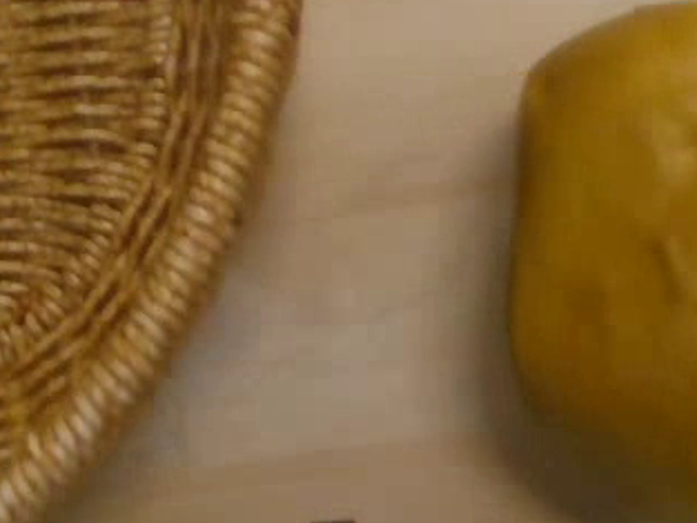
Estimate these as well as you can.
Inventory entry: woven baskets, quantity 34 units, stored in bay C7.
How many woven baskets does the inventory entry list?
The entry lists 34 units of woven baskets.
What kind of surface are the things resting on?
They are on a pale, light-brown surface that looks like wood.
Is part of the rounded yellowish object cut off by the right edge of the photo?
Yes, it's cut off.
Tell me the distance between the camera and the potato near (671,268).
22.0cm
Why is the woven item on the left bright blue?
The woven item on the left isn't blue; it's golden brown.
